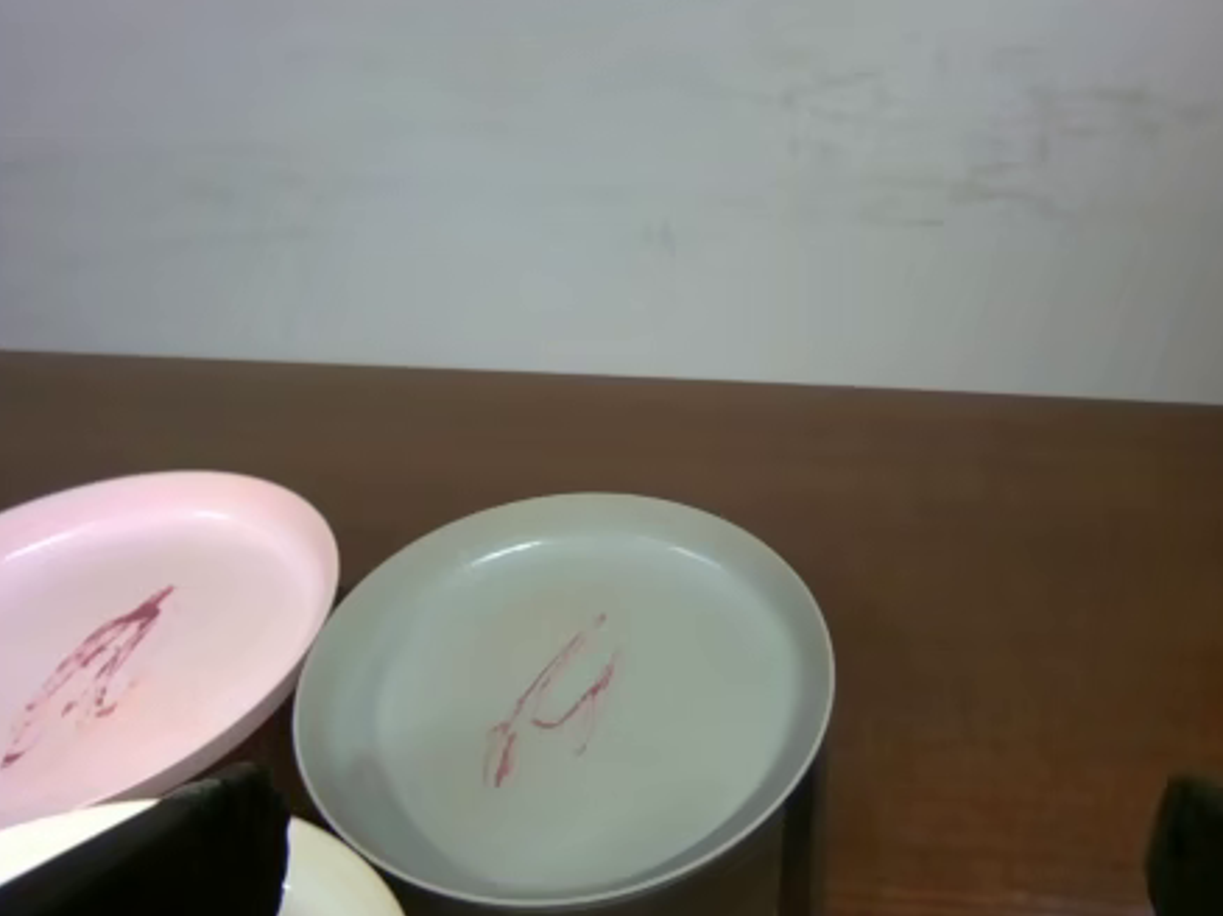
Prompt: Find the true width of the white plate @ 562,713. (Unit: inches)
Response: Around 7.2 in

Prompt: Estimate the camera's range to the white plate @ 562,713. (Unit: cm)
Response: Around 32.8 cm

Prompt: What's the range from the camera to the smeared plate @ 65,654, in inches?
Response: Around 13.8 in

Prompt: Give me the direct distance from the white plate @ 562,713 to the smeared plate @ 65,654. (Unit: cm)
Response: Around 20.0 cm

